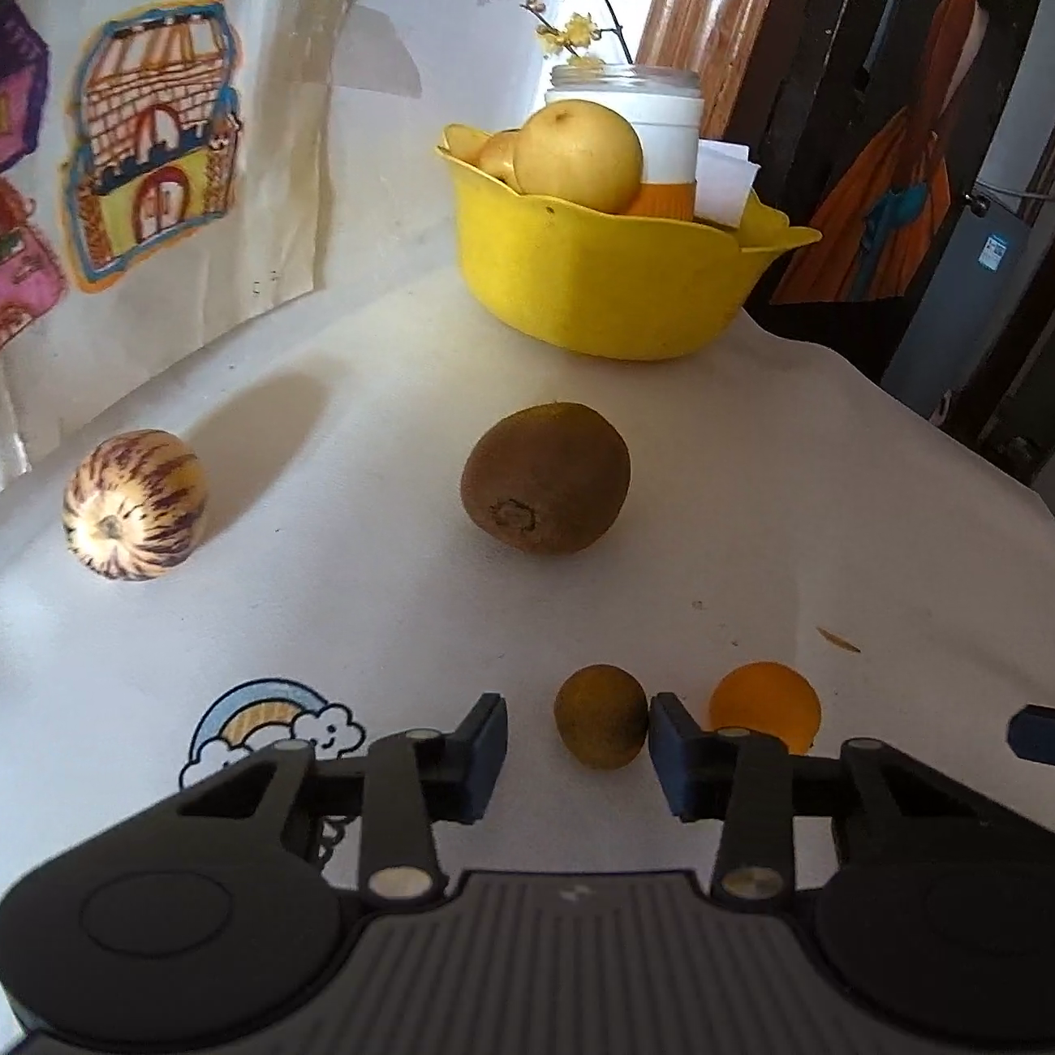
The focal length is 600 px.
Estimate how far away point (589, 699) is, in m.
0.163
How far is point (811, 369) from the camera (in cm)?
38.5
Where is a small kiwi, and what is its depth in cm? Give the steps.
Pixel: (600, 716)
Endpoints: (600, 664), (600, 770)
Apparent span = 770 - 664 = 106 px
Real span ≈ 3.0 cm
Depth = focal length × real span / apparent span = 600 × 3.0 / 106 = 17.0 cm
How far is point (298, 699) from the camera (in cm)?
16.2
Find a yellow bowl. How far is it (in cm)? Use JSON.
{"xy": [597, 269], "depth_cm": 25.1}
